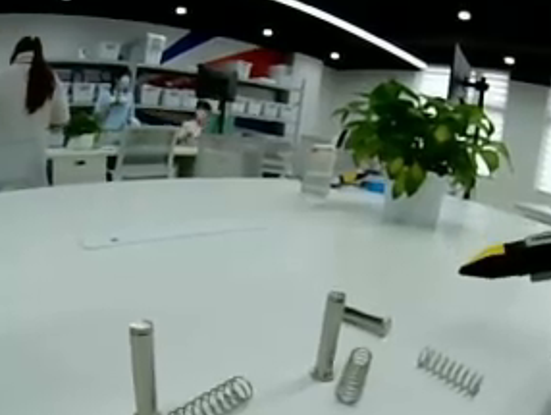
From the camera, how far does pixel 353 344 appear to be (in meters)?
0.30

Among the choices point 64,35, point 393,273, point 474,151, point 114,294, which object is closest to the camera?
point 114,294

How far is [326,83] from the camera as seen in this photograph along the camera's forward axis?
699.5 centimetres

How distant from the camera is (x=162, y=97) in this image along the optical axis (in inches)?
220.59

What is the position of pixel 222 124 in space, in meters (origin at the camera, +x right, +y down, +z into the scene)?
(-0.568, -0.902, 4.314)

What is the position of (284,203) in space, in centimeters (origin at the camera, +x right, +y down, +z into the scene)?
(2.0, -0.9, 95.6)

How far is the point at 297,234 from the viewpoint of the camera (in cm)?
64.9

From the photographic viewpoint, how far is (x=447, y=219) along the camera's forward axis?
1.07m

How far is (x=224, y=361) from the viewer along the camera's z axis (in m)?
0.26

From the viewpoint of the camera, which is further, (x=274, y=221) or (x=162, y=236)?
(x=274, y=221)

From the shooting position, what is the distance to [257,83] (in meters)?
6.26

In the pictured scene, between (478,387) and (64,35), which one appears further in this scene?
(64,35)

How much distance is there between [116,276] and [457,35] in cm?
562.8

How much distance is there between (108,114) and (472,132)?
428.3 cm

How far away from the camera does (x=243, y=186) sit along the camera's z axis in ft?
3.93

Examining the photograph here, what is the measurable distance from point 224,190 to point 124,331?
0.81 metres

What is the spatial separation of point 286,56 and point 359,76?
1.28 metres

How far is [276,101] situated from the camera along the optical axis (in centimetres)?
654.1

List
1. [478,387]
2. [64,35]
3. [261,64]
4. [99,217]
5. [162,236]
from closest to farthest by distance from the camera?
[478,387], [162,236], [99,217], [64,35], [261,64]

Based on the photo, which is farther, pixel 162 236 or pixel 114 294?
pixel 162 236

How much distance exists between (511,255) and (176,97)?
589.8 cm

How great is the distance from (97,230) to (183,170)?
284.3cm

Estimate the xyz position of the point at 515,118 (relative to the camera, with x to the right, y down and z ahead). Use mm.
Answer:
(3166, -1372, 4788)
